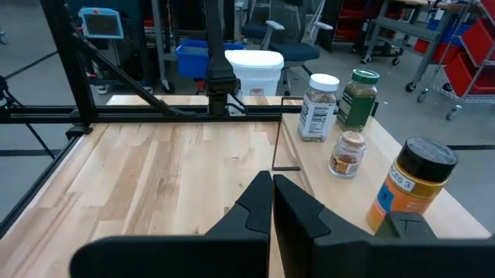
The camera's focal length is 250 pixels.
Question: Can the hand, opened 2in, get around the jar @ (348, 153)? Yes or no?
Answer: Yes.

Question: Could you tell me how long the jar @ (348, 153) is in the real world?
Answer: 2.7in.

Question: What distance is the jar @ (348, 153) from the camera at?
Answer: 13.4in.

